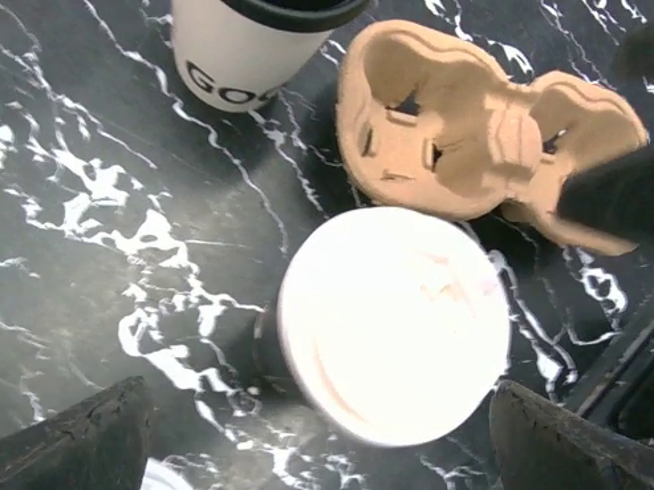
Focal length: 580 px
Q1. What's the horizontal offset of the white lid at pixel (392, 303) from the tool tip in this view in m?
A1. Something like 0.025 m right.

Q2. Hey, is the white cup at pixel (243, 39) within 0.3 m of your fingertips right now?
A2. Yes.

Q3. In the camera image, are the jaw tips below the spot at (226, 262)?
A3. Yes.

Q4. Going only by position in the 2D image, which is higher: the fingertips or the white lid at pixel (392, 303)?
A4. In the 2D image, the white lid at pixel (392, 303) appears higher than the fingertips.

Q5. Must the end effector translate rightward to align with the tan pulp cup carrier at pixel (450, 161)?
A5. Yes.

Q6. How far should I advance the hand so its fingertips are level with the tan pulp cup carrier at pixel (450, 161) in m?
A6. 0.211 m ahead.

